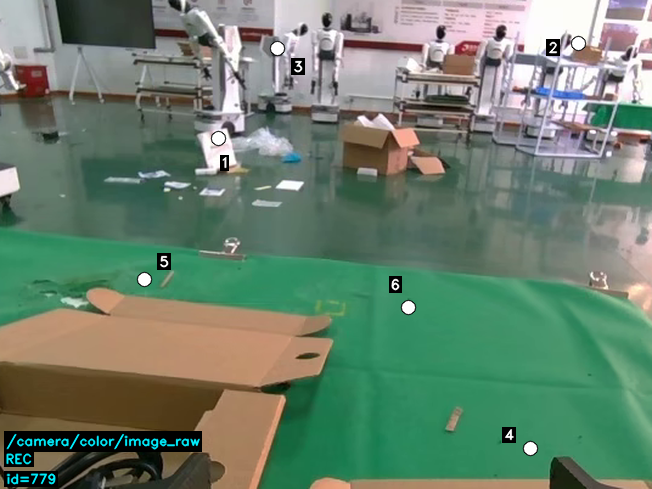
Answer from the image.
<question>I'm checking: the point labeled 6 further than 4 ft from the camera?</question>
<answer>No</answer>
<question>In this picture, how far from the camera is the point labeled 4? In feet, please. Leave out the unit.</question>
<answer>1.3</answer>
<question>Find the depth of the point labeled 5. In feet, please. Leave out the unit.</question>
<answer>2.3</answer>
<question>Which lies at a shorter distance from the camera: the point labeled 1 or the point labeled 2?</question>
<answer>point labeled 1</answer>
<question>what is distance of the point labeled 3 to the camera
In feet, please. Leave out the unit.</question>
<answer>18.3</answer>
